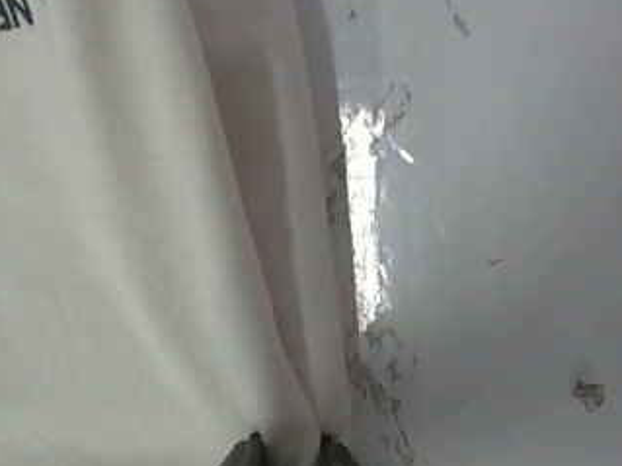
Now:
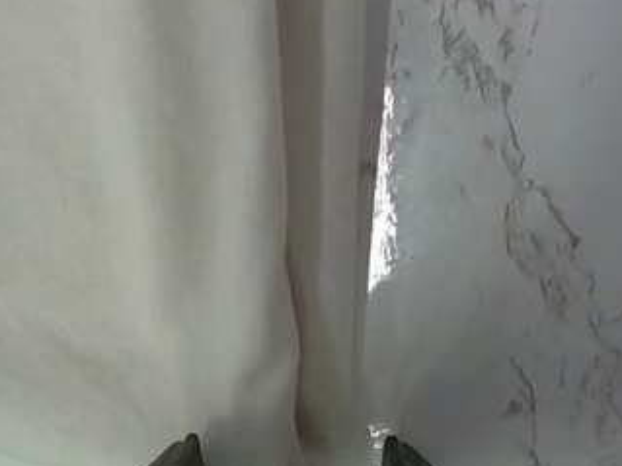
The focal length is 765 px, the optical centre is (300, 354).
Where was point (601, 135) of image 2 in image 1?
[474, 446]
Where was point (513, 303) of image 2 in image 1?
out of view
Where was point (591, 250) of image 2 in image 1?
out of view
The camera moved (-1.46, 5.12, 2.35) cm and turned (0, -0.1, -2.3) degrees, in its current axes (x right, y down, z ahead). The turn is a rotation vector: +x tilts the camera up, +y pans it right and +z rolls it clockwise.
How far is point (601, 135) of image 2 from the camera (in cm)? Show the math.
Match in image 1: (474, 446)
Lens distortion: small
Without the rotation = (474, 446) rotated by (0, 0.1, 2.3) degrees = (472, 453)
Shift in y = 453 − 135 = 318 px
Pixels from centre = 453 − 354 = 99 px
Depth = (focal length × move down − pixels from centre × move ahead) / shift = (765 × 5.12 − 99 × 2.35) / 318 = (3916.8 − 232.65) / 318 = 3684.15 / 318 = 11.6 cm
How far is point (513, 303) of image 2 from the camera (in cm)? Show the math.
Match in image 1: out of view, so can't triangulate
Depth by eye ≈ 13.0 cm
